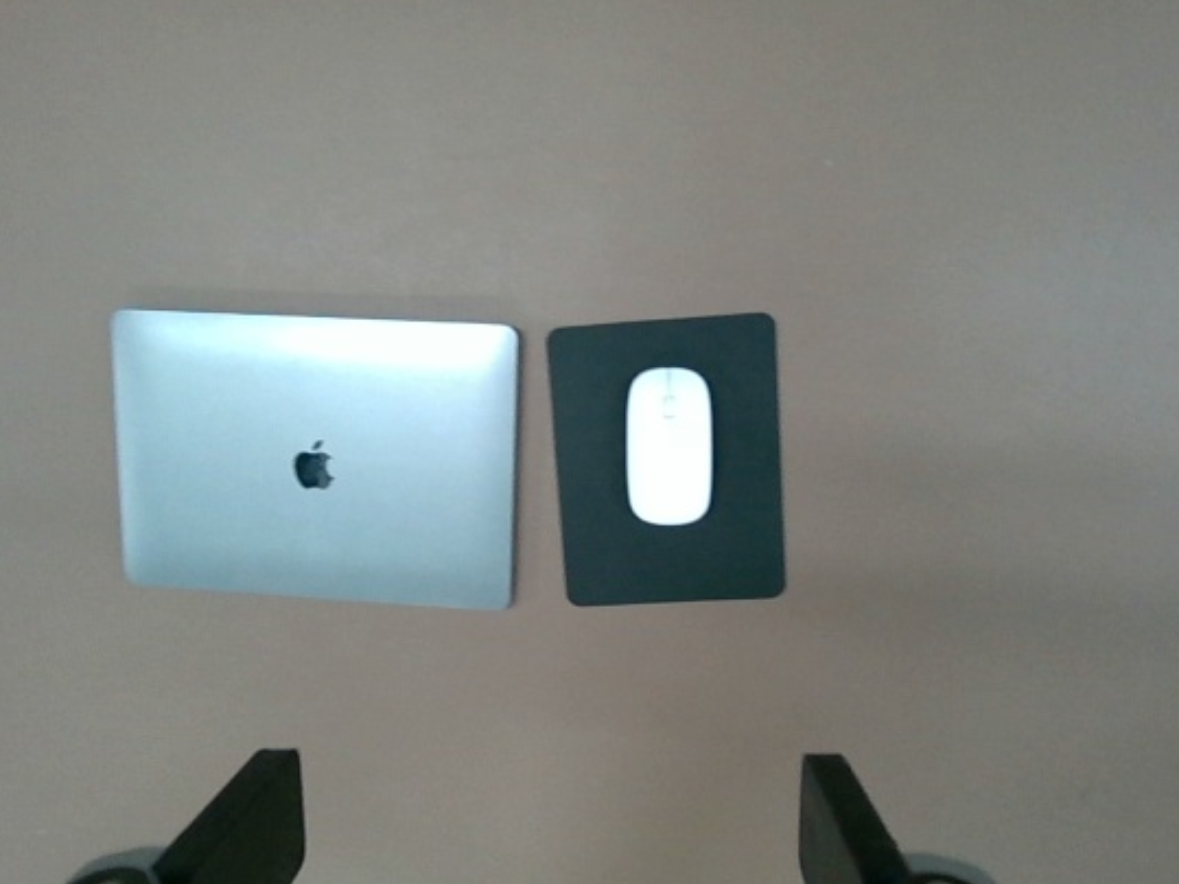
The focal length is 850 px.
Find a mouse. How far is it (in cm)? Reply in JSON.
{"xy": [668, 397], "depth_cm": 59.7}
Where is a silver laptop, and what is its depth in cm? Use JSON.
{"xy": [327, 458], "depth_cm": 62.9}
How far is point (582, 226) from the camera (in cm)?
60.2
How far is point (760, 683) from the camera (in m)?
0.645
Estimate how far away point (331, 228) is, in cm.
61.3
